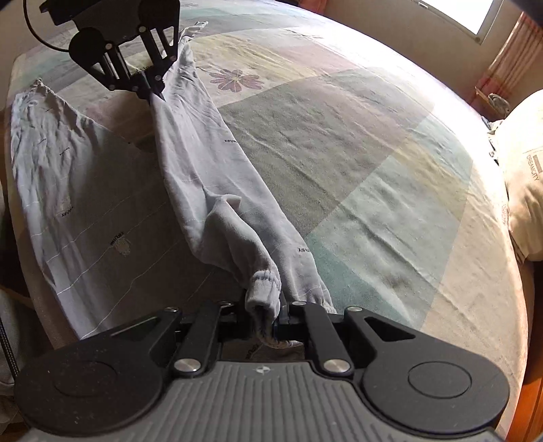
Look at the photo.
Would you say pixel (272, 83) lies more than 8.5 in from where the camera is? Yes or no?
yes
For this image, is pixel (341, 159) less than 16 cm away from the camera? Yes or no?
no
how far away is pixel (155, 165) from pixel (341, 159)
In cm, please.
25.7 cm
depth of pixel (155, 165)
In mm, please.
278 mm
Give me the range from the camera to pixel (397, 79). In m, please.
0.639 m
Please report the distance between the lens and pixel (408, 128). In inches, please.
17.9 in
